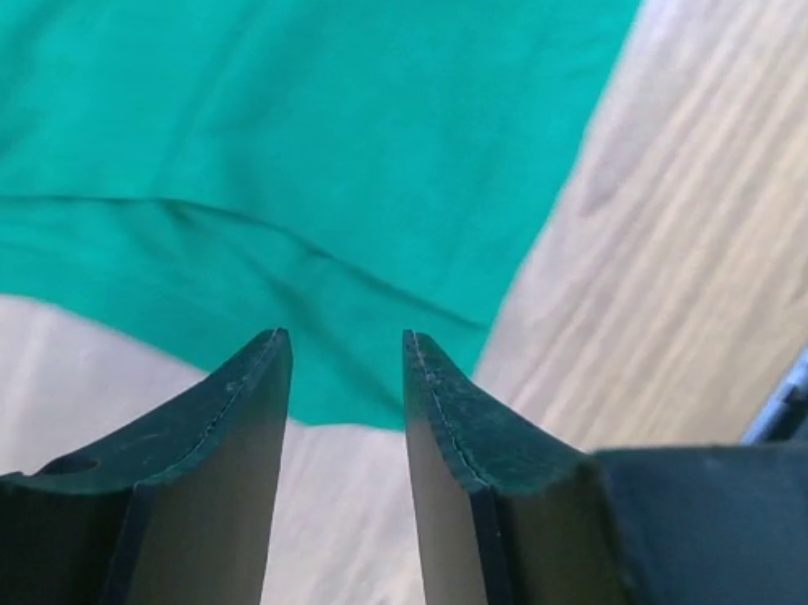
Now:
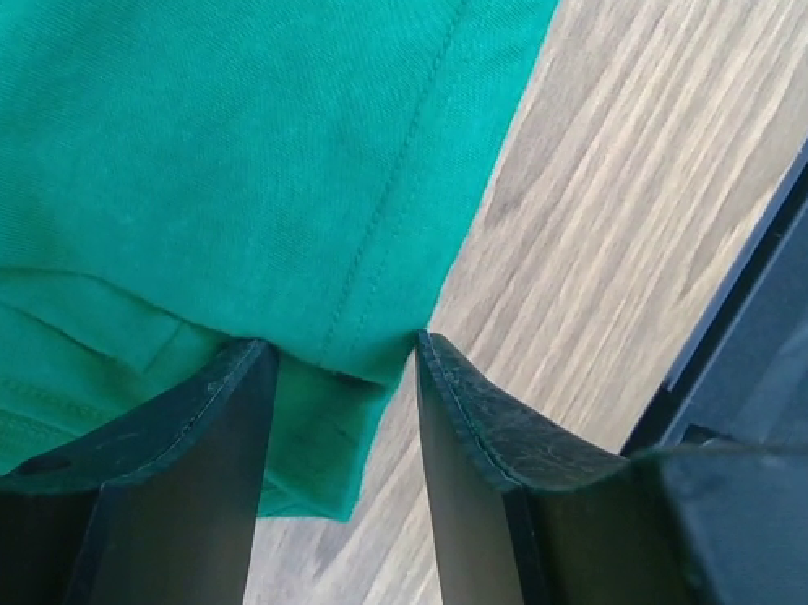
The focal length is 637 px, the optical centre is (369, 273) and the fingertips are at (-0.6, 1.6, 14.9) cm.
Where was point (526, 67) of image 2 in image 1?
[598, 82]
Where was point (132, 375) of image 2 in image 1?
[302, 299]
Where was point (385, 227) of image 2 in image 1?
[484, 201]
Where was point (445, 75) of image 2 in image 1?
[530, 89]
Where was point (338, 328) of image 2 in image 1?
[445, 276]
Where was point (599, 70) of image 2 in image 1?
[684, 86]
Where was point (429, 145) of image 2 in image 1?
[518, 140]
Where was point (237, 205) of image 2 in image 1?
[375, 181]
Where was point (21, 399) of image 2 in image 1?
[230, 306]
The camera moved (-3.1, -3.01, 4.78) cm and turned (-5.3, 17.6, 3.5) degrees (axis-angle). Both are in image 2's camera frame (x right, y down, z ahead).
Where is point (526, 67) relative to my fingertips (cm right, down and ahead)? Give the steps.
Match in image 1: (598, 82)
Lens distortion: small
Corrected for the turn = (598, 82) rotated by (5.3, -17.6, -3.5) degrees = (384, 21)
Shift in x = 384 - 526 = -142 px
Pixels from centre = 384 - 369 = 15 px
Depth = (focal length * move right - pixels from centre * move ahead) / shift = (637 * (-3.1) - 15 * 4.78) / (-142) = (-1974.7 - 71.7) / (-142) = -2046.4 / (-142) = 14.4 cm
Right of the camera = (x - centre x) * depth / focal length = (526 - 369) * 14.4 / 637 = 3.5 cm
Down from the camera = (y - centre y) * depth / focal length = (67 - 273) * 14.4 / 637 = -4.7 cm
Offset = (right, down, depth) - fingertips = (3.5, -4.7, 14.4) - (-0.6, 1.6, 14.9) = (4.1, -6.3, -0.5) cm
Is that point where the fingertips would close? no
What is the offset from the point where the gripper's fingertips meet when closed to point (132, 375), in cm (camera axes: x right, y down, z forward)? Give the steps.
Match in image 1: (302, 299)
Lens distortion: small
Corrected for the turn = (302, 299) rotated by (5.3, -17.6, -3.5) degrees = (91, 250)
Shift in y = 250 - 375 = -125 px
Pixels from centre = 250 - 273 = -23 px
Depth = (focal length * move down - pixels from centre * move ahead) / shift = (637 * (-3.01) - (-23) * 4.78) / (-125) = (-1917.37 - (-109.94)) / (-125) = -1807.43 / (-125) = 14.5 cm
Right of the camera = (x - centre x) * depth / focal length = (132 - 369) * 14.5 / 637 = -5.4 cm
Down from the camera = (y - centre y) * depth / focal length = (375 - 273) * 14.5 / 637 = 2.3 cm
Offset = (right, down, depth) - fingertips = (-5.4, 2.3, 14.5) - (-0.6, 1.6, 14.9) = (-4.8, 0.7, -0.4) cm
Is that point where the fingertips would close? maybe
